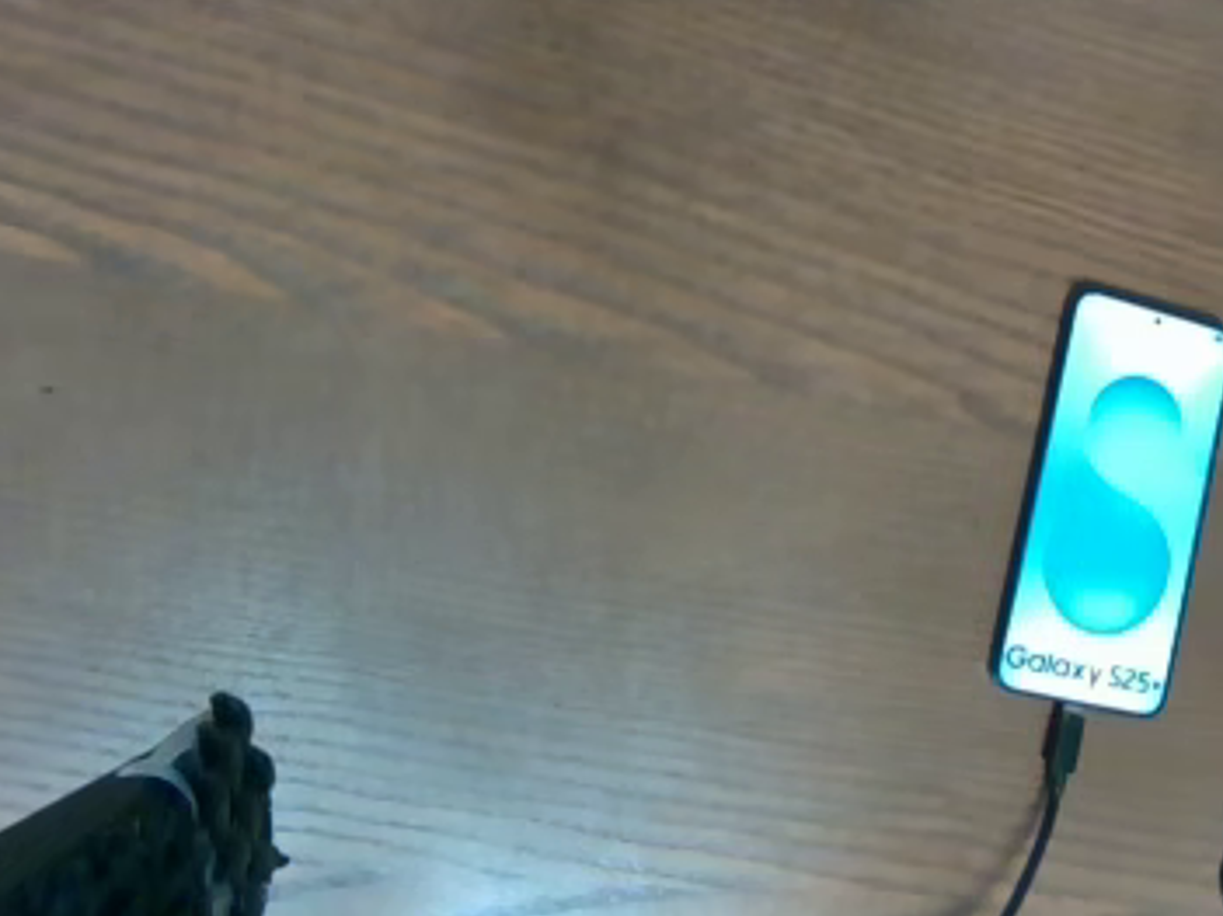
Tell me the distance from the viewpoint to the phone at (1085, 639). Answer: It's roughly 17.2 in from the lens.
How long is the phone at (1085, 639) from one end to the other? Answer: That's around 6.3 in.
